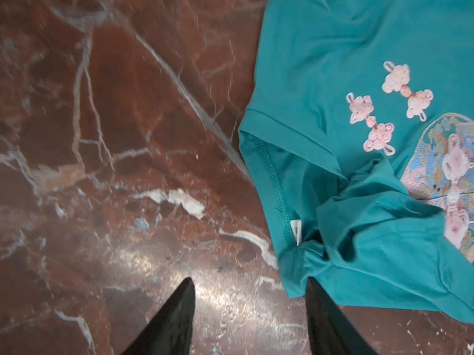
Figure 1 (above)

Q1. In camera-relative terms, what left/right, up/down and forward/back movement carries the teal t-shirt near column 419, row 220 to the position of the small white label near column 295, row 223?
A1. left 4.2 inches, down 0.1 inches and forward 0.2 inches

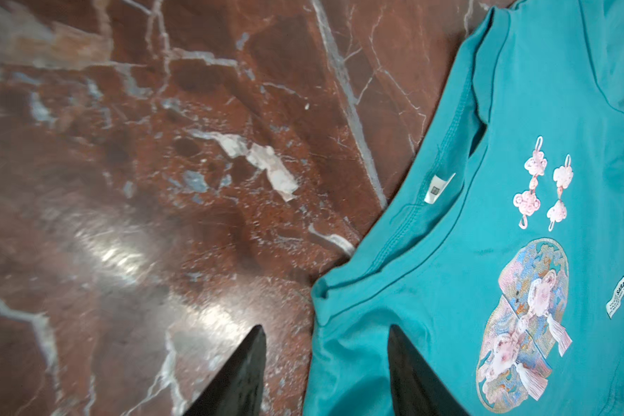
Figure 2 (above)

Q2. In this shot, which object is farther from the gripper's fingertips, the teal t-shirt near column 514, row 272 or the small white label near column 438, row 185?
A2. the teal t-shirt

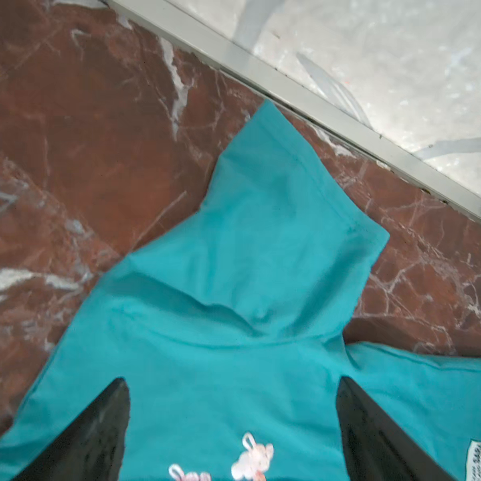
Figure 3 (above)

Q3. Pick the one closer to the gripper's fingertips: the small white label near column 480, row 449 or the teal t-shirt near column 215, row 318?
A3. the teal t-shirt

